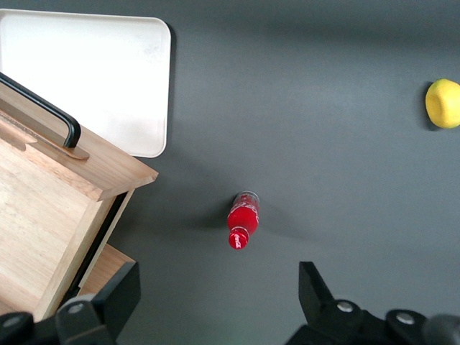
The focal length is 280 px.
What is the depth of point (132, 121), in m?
0.571
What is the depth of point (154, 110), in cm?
56.2
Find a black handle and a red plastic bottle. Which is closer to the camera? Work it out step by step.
Black handle: pixel (74, 127), depth ~ 31.0 cm
Red plastic bottle: pixel (243, 217), depth ~ 44.4 cm
Comparison: 31.0 < 44.4
Closer: black handle
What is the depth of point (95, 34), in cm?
54.7
